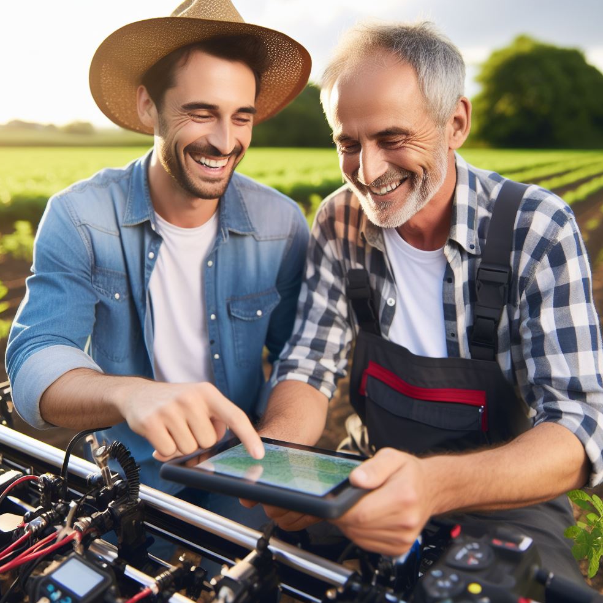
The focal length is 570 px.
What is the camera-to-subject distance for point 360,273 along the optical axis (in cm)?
199

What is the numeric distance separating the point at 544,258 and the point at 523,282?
9 cm

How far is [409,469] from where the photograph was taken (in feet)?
3.48

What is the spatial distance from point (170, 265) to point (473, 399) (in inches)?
49.2

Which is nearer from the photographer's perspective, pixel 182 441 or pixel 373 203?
pixel 182 441

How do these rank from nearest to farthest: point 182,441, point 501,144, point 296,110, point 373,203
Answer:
1. point 182,441
2. point 373,203
3. point 296,110
4. point 501,144

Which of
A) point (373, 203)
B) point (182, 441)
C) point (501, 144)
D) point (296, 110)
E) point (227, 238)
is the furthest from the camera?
point (501, 144)

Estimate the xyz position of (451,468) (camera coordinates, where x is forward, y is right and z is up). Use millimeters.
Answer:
(1250, 329, -365)

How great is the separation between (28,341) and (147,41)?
1142 mm

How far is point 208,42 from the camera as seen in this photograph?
6.73ft

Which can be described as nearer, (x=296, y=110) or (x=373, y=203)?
(x=373, y=203)

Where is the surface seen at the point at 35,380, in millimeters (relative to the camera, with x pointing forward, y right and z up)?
(1655, -772, -229)

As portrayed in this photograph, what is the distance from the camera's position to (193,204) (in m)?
2.22

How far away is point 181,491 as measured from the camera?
2209mm

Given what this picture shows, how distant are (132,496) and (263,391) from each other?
125 centimetres

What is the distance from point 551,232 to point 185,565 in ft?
4.37

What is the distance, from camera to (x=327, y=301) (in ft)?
6.93

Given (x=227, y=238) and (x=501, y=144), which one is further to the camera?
(x=501, y=144)

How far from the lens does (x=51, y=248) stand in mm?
2039

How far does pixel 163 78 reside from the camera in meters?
2.16

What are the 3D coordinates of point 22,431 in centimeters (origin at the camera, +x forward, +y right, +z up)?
(401, -196, -91)

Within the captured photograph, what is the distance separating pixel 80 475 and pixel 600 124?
4055cm

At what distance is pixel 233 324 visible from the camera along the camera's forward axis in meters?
2.33
